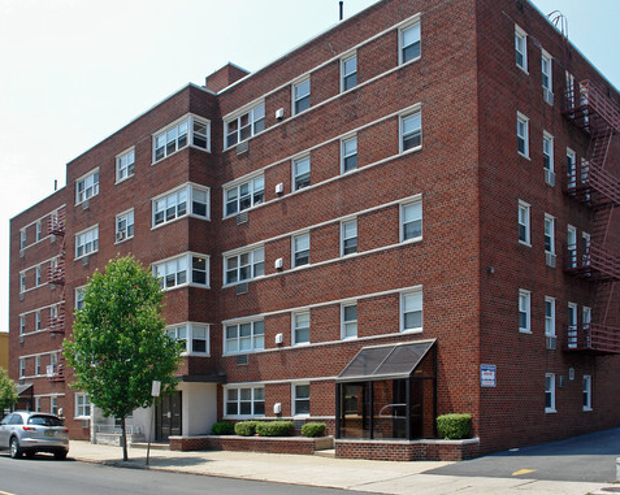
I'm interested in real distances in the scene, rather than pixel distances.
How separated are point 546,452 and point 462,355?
3434mm

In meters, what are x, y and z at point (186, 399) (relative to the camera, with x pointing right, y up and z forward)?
(-4.80, -5.91, 30.38)

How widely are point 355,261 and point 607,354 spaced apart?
996 centimetres

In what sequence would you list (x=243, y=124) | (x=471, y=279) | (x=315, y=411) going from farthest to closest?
(x=243, y=124) → (x=315, y=411) → (x=471, y=279)

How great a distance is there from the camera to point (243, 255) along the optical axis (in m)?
31.2

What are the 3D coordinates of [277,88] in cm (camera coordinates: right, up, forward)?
(-128, 623, 3032)

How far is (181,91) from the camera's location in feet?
109

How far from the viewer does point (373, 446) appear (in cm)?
2241

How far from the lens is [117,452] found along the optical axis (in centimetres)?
2974

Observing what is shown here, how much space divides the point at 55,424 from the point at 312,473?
38.4 ft

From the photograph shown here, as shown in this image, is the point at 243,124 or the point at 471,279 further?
the point at 243,124

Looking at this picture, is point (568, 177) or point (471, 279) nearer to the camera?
point (471, 279)

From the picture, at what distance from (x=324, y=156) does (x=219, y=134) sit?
7.12 meters

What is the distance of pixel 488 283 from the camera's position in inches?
885

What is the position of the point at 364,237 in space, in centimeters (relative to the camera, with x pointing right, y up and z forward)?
(181, 35, 2581)

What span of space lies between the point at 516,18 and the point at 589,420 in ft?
46.5

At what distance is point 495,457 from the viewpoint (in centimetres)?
2080

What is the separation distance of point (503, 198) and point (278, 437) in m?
11.1

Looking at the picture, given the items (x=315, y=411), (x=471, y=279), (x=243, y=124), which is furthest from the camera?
(x=243, y=124)

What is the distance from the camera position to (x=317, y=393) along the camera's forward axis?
88.0 ft

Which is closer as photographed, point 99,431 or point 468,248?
point 468,248

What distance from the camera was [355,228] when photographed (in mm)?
26361

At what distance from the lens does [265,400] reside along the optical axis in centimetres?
2900
